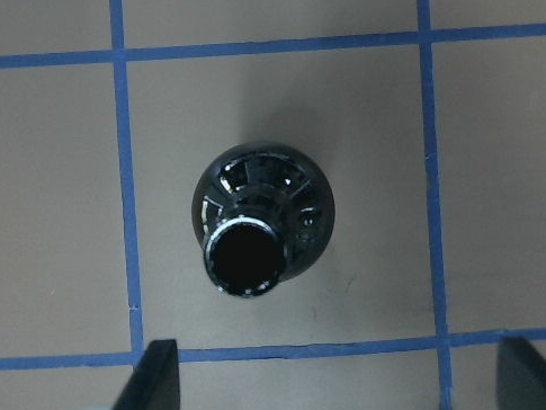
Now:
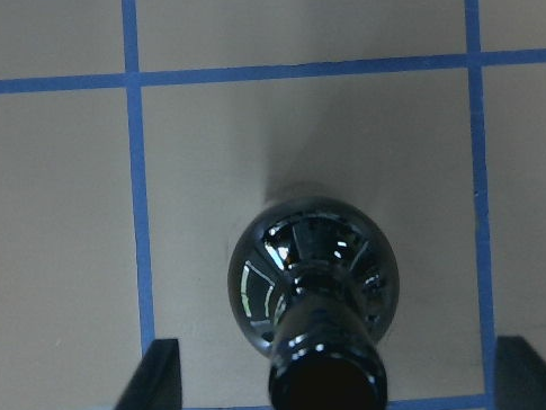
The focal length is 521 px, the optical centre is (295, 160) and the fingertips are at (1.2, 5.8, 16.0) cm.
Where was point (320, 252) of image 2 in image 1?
[266, 179]
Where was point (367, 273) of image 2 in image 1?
[306, 204]
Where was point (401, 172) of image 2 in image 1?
[361, 138]
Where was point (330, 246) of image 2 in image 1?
[276, 178]
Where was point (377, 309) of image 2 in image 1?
[312, 234]
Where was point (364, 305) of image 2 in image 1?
[297, 227]
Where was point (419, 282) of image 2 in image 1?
[375, 236]
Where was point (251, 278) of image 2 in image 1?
[208, 209]
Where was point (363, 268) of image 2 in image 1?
[302, 200]
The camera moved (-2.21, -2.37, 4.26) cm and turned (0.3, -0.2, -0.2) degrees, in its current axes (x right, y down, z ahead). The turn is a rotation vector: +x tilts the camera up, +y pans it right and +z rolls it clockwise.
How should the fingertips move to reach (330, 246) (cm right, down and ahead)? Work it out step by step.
Match in image 1: (276, 178)
Lens distortion: small
With the camera's turn undone = (276, 178) rotated by (-0.3, 0.2, 0.2) degrees = (278, 181)
Disparity in y = 181 - 246 = -65 px
Pixels from centre = 181 - 160 = 21 px
Depth = (focal length * move down - pixels from centre * move ahead) / disparity = (521 * (-2.37) - 21 * 4.26) / (-65) = (-1234.77 - 89.46) / (-65) = -1324.23 / (-65) = 20.4 cm
Right of the camera = (x - centre x) * depth / focal length = (330 - 295) * 20.4 / 521 = 1.4 cm
Down from the camera = (y - centre y) * depth / focal length = (246 - 160) * 20.4 / 521 = 3.4 cm
From the fingertips = (right, down, depth) - fingertips = (1.4, 3.4, 20.4) - (1.2, 5.8, 16.0) = (0.2, -2.4, 4.4) cm
If I closed now, would that point be between the fingertips? no
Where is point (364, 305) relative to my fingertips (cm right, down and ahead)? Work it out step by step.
Match in image 1: (297, 227)
Lens distortion: small
With the camera's turn undone = (297, 227) rotated by (-0.3, 0.2, 0.2) degrees = (299, 230)
Disparity in y = 230 - 305 = -75 px
Pixels from centre = 230 - 160 = 70 px
Depth = (focal length * move down - pixels from centre * move ahead) / disparity = (521 * (-2.37) - 70 * 4.26) / (-75) = (-1234.77 - 298.2) / (-75) = -1532.97 / (-75) = 20.4 cm
Right of the camera = (x - centre x) * depth / focal length = (364 - 295) * 20.4 / 521 = 2.7 cm
Down from the camera = (y - centre y) * depth / focal length = (305 - 160) * 20.4 / 521 = 5.7 cm
From the fingertips = (right, down, depth) - fingertips = (2.7, 5.7, 20.4) - (1.2, 5.8, 16.0) = (1.5, -0.1, 4.4) cm
If I closed now, would that point be between the fingertips? no
